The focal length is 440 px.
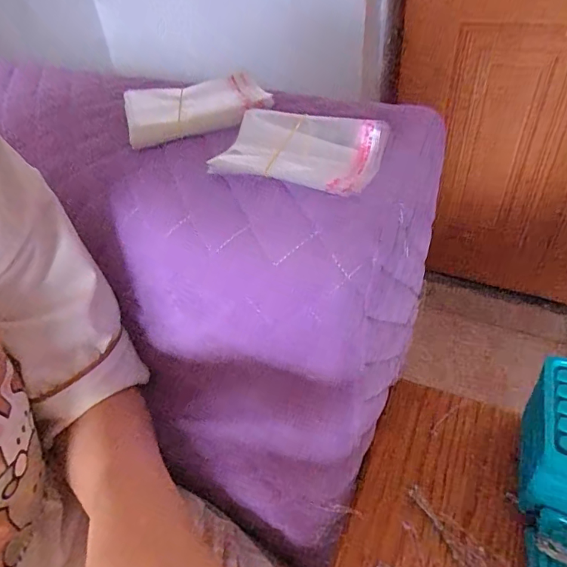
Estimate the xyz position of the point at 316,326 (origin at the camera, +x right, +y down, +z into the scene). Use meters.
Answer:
(0.019, 0.025, 0.256)

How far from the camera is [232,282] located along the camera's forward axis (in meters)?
0.27

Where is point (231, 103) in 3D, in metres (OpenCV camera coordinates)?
(-0.040, -0.140, 0.340)

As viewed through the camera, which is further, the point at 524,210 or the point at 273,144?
the point at 524,210

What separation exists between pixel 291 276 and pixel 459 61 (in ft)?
2.30

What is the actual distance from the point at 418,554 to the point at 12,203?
1.173ft

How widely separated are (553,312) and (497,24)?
2.376 feet

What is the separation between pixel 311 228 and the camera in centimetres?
24.8

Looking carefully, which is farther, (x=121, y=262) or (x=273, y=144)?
(x=121, y=262)

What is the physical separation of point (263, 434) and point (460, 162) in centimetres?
94.8

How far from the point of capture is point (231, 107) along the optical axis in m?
0.34

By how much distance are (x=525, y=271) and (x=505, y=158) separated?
13.27 inches

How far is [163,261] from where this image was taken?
11.55 inches

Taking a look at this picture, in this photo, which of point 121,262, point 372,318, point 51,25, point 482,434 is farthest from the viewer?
point 51,25

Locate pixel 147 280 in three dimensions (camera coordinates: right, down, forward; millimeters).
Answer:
(-96, -2, 308)

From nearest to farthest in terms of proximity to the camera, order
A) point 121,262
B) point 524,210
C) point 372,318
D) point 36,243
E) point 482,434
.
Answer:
point 36,243 < point 372,318 < point 121,262 < point 482,434 < point 524,210

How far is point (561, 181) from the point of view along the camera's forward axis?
3.370 ft

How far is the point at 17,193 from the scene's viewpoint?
0.23 metres

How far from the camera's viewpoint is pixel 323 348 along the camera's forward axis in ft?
0.86

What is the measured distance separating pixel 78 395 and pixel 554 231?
3.991 feet

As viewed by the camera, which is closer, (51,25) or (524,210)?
(51,25)

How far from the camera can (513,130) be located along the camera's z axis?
1014mm

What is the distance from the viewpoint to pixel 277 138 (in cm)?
28.5
